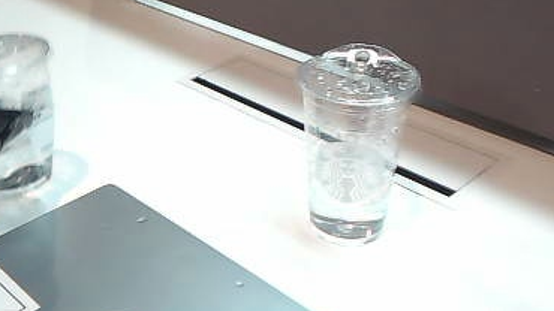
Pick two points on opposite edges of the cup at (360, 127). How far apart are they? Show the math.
Real size ≈ 16.6 cm
Edge pixels: (360, 44), (360, 242)
Size in the image = 242 − 44 = 198 px
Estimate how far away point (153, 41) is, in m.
0.993
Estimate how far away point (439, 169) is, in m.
0.677
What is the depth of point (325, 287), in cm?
53.1
